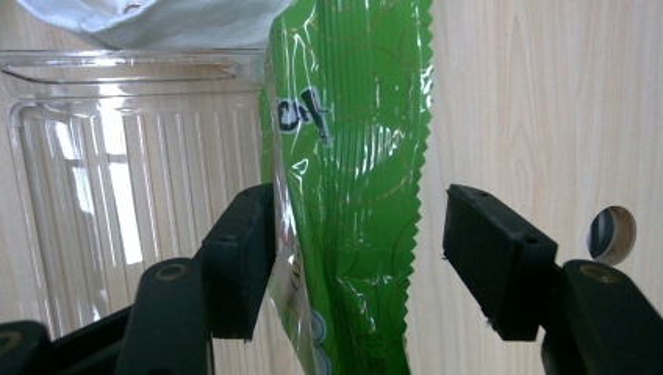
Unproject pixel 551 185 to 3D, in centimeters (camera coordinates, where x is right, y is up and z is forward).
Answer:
(16.5, 0.1, 25.3)

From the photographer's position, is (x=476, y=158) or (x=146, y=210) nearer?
(x=146, y=210)

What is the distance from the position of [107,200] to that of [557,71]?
308 mm

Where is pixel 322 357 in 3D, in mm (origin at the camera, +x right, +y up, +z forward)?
(-2, -35, 70)

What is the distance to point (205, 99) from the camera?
0.194m

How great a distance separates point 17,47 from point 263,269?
0.193 meters

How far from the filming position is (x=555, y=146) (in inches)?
9.85

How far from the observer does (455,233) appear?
0.096 m

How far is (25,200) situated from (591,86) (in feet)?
1.229

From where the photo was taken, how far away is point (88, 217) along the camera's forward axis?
18.7 centimetres

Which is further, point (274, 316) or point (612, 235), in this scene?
point (612, 235)

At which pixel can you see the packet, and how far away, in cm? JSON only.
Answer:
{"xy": [344, 157], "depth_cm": 6.5}

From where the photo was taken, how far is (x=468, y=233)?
0.295 ft

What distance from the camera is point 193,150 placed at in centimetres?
19.5

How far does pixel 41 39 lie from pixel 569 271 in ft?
0.795

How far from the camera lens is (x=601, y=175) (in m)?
0.263

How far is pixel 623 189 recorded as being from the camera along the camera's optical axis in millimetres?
269

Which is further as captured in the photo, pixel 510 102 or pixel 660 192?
pixel 660 192
